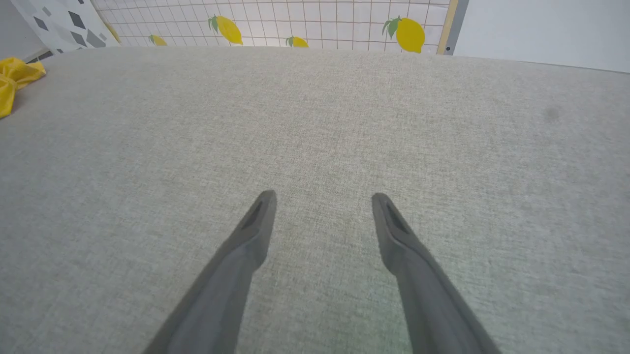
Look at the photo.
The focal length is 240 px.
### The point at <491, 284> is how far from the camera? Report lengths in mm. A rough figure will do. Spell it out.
One hundred two millimetres

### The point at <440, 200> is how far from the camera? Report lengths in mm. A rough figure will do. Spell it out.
One hundred thirty-one millimetres

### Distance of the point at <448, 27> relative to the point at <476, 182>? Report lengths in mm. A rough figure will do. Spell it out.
Six hundred ninety millimetres

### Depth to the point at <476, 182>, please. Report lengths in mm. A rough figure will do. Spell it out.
One hundred thirty-seven millimetres

